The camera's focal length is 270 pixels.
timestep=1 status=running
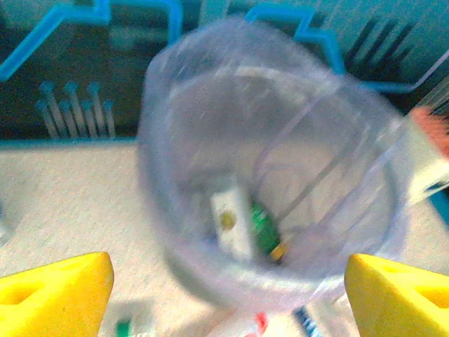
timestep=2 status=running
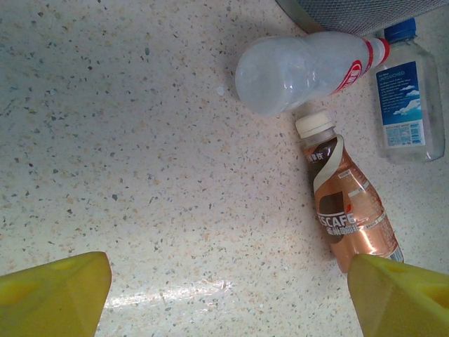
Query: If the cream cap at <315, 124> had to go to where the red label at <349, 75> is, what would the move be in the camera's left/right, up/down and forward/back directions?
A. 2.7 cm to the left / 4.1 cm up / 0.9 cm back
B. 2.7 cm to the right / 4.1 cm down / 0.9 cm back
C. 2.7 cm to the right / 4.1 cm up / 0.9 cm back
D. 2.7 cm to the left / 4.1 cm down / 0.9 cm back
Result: C.
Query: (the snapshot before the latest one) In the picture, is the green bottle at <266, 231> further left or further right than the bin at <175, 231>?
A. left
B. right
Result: B.
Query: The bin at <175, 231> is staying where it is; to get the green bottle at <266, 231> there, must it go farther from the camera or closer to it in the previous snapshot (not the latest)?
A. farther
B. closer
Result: B.
